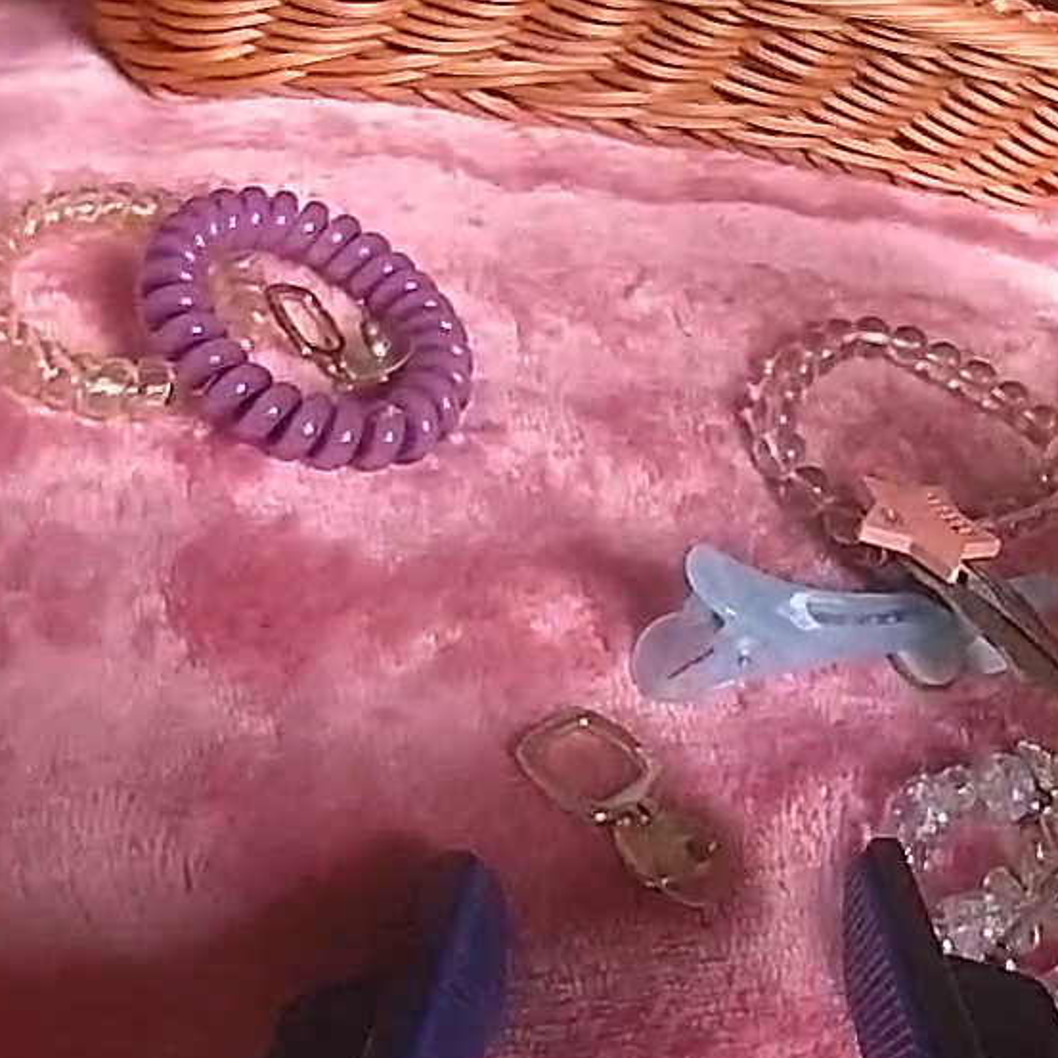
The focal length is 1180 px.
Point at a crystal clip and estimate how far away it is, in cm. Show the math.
Position in the image: (582, 756)
Opposite edges: (542, 721), (721, 890)
Apparent size = sqrt((721 - 542)^2 + (890 - 721)^2) = 246 px
Actual size ≈ 3.0 cm
Distance = focal length * actual size / apparent size = 1180 * 3.0 / 246 = 14.4 cm
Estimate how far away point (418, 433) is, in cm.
16.3
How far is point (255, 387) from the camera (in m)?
0.151
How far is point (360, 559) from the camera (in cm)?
15.0
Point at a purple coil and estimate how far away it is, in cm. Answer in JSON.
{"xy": [400, 419], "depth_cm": 16.0}
